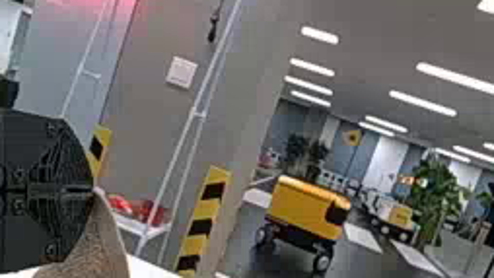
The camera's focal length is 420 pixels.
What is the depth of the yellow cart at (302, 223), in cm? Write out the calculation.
Physical span ~ 68.2 cm
Endpoints: (268, 209), (336, 237)
Span in the image = sqrt((336 - 268)**2 + (237 - 209)**2) = 74 px
Distance = focal length * physical span / span in the image = 420 * 68.2 / 74 = 387.1 cm
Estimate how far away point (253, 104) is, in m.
2.00
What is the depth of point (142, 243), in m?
1.71
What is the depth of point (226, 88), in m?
1.95
